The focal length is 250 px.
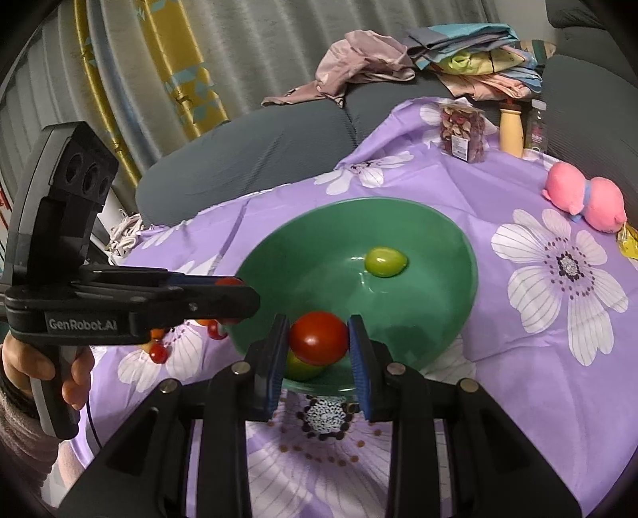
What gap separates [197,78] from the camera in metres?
0.759

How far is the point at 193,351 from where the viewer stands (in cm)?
27.3

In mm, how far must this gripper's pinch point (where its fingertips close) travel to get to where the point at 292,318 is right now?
132

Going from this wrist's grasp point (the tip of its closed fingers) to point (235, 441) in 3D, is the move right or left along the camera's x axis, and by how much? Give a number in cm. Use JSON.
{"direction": "left", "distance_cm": 2.3}

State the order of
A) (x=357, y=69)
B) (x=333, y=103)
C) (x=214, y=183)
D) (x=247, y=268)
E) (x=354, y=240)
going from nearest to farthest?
(x=247, y=268)
(x=354, y=240)
(x=357, y=69)
(x=333, y=103)
(x=214, y=183)

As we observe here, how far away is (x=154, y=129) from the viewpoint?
847 millimetres

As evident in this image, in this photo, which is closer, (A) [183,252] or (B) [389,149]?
(A) [183,252]

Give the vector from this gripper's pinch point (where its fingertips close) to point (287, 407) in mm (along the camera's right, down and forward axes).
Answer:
(-28, 80, 39)

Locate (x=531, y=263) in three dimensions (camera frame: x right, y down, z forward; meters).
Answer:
(0.256, 0.003, 0.215)

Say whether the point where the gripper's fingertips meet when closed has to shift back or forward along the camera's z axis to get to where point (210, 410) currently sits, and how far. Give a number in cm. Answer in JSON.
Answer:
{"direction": "back", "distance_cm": 7.3}

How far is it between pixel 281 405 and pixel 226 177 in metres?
0.624

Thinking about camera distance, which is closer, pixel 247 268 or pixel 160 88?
pixel 247 268

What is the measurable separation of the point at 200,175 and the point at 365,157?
0.471 meters

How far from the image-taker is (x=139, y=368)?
0.263 m

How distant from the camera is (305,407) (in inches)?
7.06

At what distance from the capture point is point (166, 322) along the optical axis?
0.089 metres

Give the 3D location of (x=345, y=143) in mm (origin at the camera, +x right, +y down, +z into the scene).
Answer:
(62, -296, 569)

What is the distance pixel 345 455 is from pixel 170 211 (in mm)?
810

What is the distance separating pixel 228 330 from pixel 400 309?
0.532ft

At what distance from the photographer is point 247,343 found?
0.565ft

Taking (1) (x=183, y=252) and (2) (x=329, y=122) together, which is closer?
(1) (x=183, y=252)

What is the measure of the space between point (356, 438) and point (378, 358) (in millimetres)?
116

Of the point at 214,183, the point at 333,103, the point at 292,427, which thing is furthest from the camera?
the point at 214,183

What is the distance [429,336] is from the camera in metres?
0.195

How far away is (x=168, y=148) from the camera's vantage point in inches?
36.72

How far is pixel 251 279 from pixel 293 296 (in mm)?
60

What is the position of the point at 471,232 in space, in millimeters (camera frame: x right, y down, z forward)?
(192, -36, 267)
